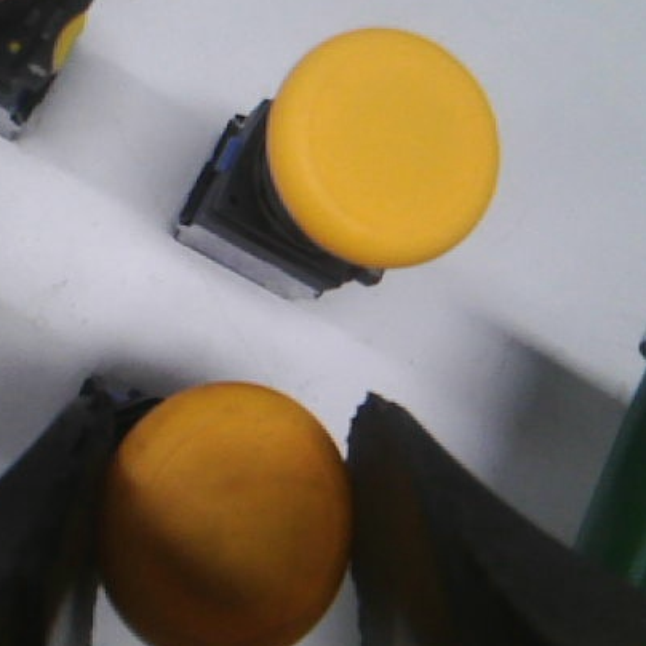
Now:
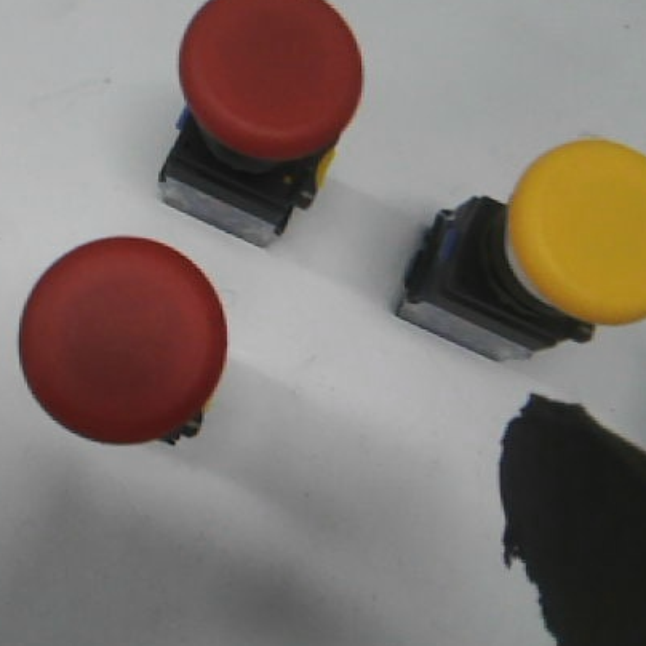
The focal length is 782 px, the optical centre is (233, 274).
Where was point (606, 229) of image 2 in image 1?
[388, 146]
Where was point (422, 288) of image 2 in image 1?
[195, 208]
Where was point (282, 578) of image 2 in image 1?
out of view
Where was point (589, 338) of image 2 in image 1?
[377, 280]
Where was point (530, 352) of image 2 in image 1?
[316, 292]
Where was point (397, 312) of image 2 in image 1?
[176, 235]
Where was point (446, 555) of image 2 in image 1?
hidden
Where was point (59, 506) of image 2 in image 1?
out of view
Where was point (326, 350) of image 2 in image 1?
[83, 275]
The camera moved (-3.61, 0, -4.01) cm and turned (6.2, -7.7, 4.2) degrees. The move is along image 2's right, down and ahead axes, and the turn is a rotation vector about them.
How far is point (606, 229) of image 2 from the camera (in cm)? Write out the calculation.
In image 1: (388, 146)
Lens distortion: small
Without the rotation = (388, 146) rotated by (-6.2, 7.7, -4.2) degrees = (491, 214)
Shift in x = 491 - 606 = -115 px
Pixels from centre = 491 - 233 = 258 px
Depth = (focal length · move right - pixels from centre · move ahead) / shift = (782 · (-3.61) - 258 · (-4.01)) / (-115) = (-2823.02 - (-1034.58)) / (-115) = -1788.44 / (-115) = 15.6 cm
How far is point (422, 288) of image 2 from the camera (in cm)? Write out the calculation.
In image 1: (195, 208)
Lens distortion: small
Without the rotation = (195, 208) rotated by (-6.2, 7.7, -4.2) degrees = (299, 292)
Shift in x = 299 - 422 = -123 px
Pixels from centre = 299 - 233 = 66 px
Depth = (focal length · move right - pixels from centre · move ahead) / shift = (782 · (-3.61) - 66 · (-4.01)) / (-123) = (-2823.02 - (-264.66)) / (-123) = -2558.36 / (-123) = 20.8 cm
